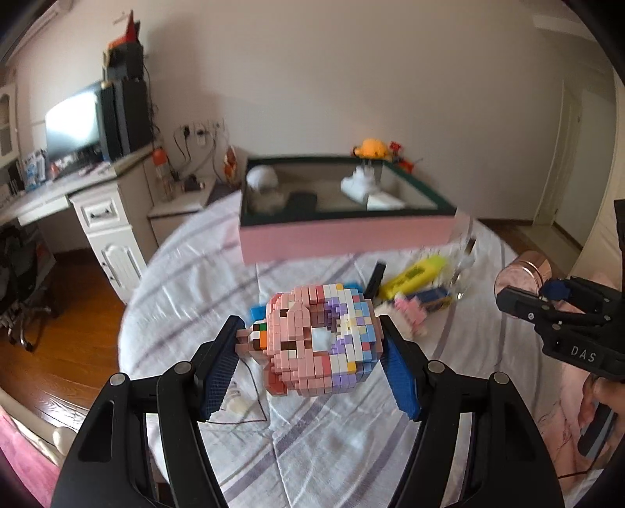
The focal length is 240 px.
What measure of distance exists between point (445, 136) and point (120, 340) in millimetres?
1898

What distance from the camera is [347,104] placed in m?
1.16

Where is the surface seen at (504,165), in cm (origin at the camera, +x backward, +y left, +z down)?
(-154.5, -184.1, -85.4)

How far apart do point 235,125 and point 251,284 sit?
120.3 cm

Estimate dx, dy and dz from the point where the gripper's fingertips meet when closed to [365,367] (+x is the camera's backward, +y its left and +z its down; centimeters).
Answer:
(4.6, -2.3, 0.8)

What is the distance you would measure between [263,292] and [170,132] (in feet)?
4.29

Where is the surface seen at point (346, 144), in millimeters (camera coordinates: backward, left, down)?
(-1309, -239, -668)

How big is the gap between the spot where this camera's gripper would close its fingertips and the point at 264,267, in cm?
14.0

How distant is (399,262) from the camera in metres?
0.28

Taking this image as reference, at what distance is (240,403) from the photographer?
5.54 inches

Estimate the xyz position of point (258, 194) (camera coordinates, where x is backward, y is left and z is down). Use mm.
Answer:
(-317, 65, -85)

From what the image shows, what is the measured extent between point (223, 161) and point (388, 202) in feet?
3.81

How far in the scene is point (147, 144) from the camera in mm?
939

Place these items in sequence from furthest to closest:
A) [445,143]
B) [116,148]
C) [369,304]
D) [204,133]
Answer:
1. [445,143]
2. [204,133]
3. [116,148]
4. [369,304]

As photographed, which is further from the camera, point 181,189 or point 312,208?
point 181,189

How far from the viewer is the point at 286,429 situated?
0.13 metres

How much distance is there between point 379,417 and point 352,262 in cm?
17.3

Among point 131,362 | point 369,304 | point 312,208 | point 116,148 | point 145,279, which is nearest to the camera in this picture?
point 369,304

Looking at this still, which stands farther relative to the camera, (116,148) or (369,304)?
(116,148)

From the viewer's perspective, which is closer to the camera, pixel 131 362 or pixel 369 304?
pixel 369 304

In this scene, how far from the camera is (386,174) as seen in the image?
0.46 m

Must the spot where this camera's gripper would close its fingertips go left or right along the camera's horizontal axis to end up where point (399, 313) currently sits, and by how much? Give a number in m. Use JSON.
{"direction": "right", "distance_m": 0.073}

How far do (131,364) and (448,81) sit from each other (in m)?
1.95

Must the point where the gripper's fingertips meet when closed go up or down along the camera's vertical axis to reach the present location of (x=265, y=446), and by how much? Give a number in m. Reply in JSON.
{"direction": "down", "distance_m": 0.086}

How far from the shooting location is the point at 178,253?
27.3cm

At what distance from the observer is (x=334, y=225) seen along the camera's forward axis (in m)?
0.26

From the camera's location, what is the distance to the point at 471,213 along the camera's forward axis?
1.81 metres
